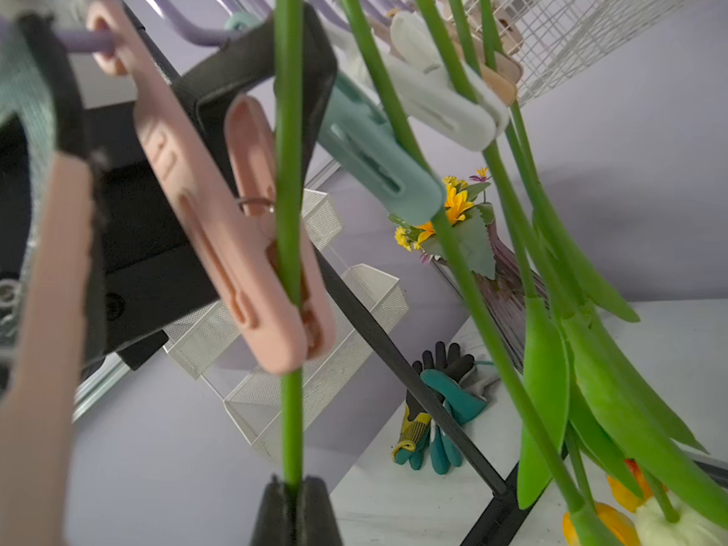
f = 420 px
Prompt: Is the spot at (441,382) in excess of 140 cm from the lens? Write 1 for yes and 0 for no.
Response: 0

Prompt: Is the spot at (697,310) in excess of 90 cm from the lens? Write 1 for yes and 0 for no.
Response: 0

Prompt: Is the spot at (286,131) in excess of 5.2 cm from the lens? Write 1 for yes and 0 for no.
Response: 1

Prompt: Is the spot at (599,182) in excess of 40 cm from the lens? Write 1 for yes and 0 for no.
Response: 1

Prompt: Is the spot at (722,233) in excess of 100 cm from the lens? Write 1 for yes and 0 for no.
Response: 0

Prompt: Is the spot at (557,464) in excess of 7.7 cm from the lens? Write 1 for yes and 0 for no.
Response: 1

